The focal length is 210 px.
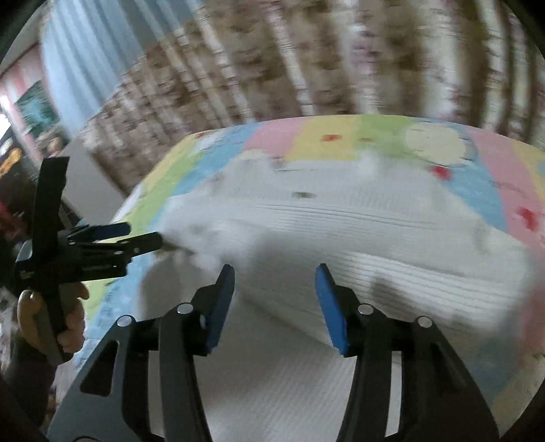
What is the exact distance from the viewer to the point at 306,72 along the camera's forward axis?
499mm

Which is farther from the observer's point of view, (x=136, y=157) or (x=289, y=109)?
(x=136, y=157)

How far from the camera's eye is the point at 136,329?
0.062m

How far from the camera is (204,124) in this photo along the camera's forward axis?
81.4 cm

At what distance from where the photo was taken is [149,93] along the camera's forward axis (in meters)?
0.731

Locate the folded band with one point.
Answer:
(375, 245)

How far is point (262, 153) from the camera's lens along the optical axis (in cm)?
37.9

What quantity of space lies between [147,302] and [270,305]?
0.446 ft

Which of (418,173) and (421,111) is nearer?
(418,173)

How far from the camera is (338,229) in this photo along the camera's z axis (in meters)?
0.212

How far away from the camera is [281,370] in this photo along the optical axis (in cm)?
13.9

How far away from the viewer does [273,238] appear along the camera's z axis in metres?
0.234

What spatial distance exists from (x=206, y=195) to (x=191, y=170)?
0.498ft

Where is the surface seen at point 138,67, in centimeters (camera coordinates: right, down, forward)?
(-58.2, -65.2, 59.3)

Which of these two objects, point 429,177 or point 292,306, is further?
point 429,177

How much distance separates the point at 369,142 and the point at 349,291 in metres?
0.288

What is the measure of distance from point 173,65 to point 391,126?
80.1cm

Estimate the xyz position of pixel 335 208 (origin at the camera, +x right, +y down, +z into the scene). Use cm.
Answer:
(7.1, -1.0, 23.2)
